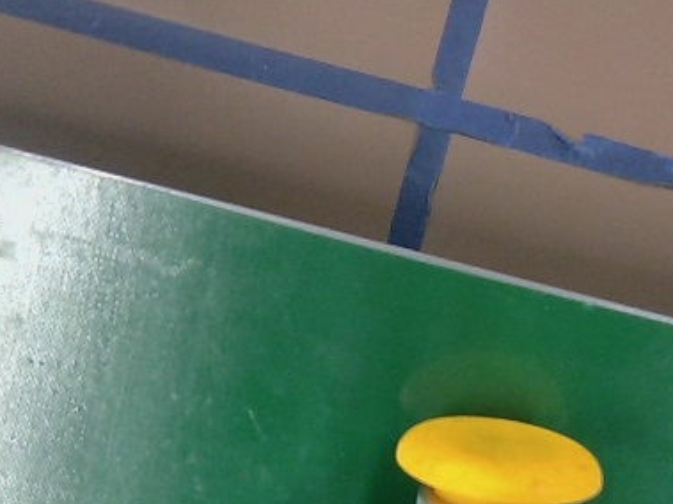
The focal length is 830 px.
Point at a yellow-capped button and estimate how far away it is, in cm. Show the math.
Location: (498, 471)
Edges: (396, 449), (598, 493)
Size in the image = √((598 - 396)² + (493 - 449)²) = 207 px
Real size ≈ 4.0 cm
Distance = focal length · real size / size in the image = 830 · 4.0 / 207 = 16.0 cm
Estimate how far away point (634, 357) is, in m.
0.173
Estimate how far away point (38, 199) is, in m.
0.169
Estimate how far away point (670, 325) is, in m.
0.172
